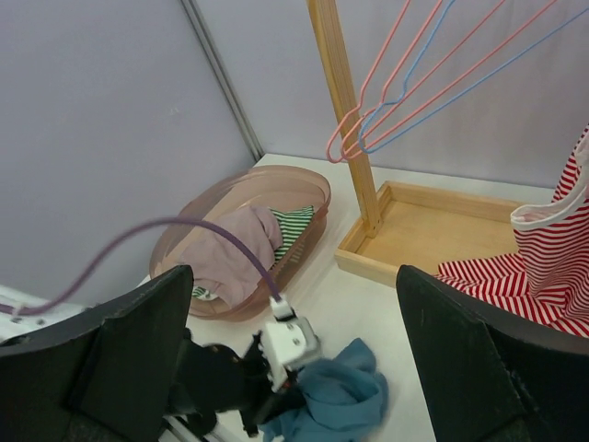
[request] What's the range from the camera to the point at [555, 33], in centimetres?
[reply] 55.7
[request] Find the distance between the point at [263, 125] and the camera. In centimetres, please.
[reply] 111.4
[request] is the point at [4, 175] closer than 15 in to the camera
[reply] no
